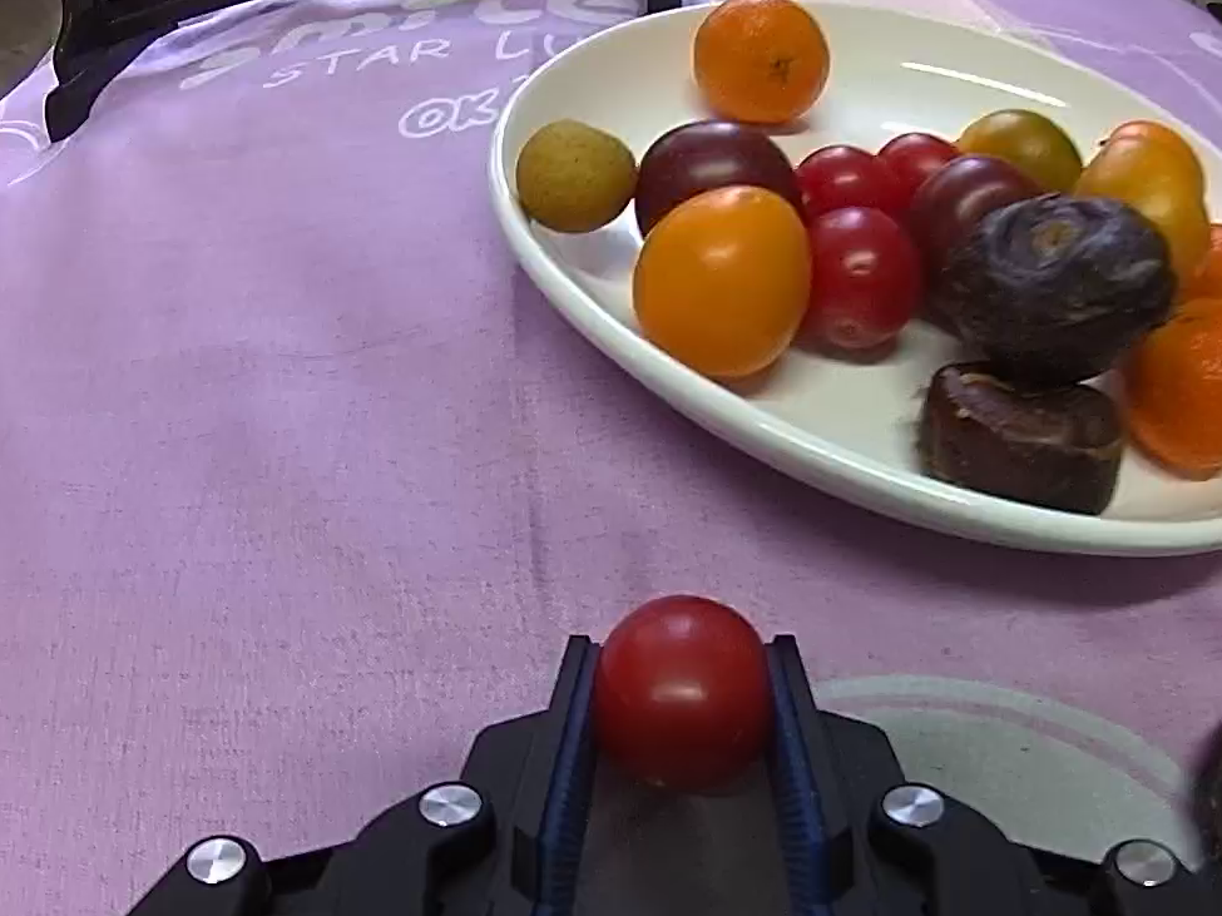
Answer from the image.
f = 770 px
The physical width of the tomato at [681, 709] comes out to 2.5 cm.
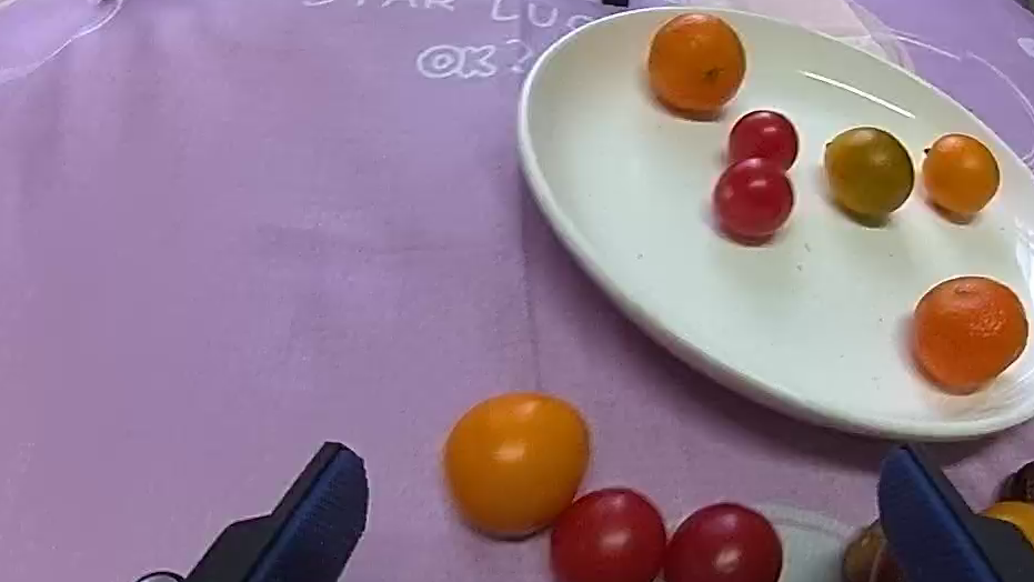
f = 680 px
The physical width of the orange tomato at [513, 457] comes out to 3.8 cm.
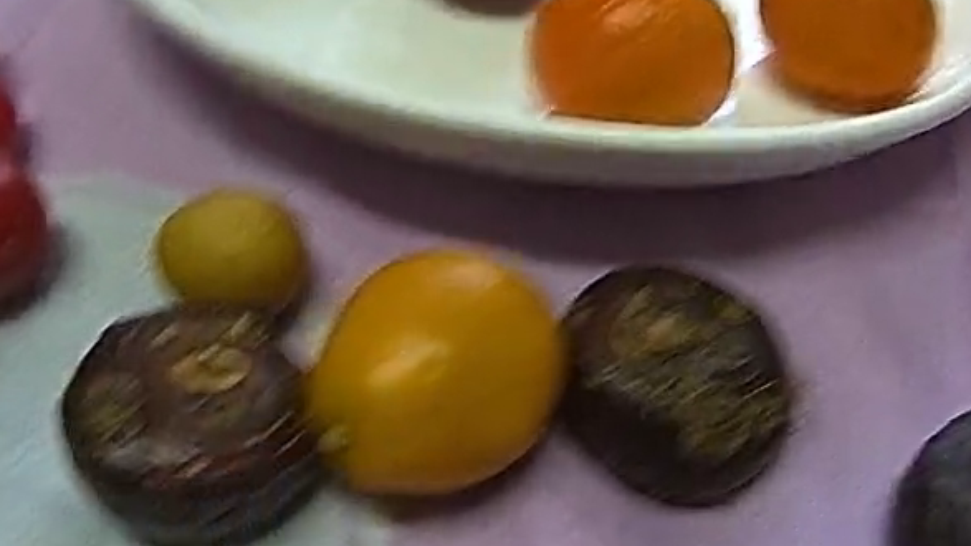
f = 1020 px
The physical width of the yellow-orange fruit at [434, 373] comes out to 3.9 cm.
